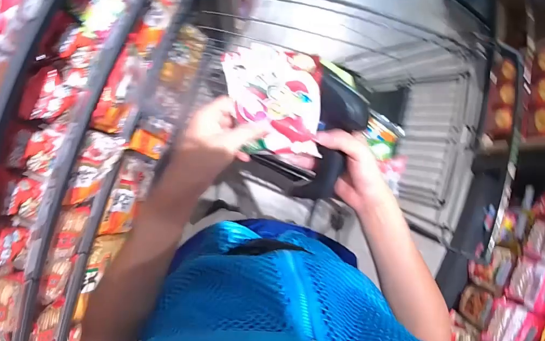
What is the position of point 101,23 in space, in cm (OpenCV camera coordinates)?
(-33.1, -31.2, 56.3)

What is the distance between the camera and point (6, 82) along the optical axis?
338mm

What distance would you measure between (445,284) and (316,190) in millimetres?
1348

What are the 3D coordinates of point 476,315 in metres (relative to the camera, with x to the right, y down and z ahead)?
(0.938, 0.587, 1.154)

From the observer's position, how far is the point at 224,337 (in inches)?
9.33

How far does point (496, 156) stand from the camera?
1.313 meters

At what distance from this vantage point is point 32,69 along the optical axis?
45.6cm

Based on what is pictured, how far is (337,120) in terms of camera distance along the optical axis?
1.300ft

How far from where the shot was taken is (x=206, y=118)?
1.190 feet

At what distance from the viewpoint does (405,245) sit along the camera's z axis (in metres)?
0.383

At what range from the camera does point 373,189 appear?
1.282 ft

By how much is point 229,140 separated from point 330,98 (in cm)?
13.3

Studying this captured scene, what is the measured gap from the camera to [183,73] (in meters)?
1.146

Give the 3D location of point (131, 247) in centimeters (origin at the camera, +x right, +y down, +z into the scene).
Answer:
(-14.8, 8.2, 32.2)
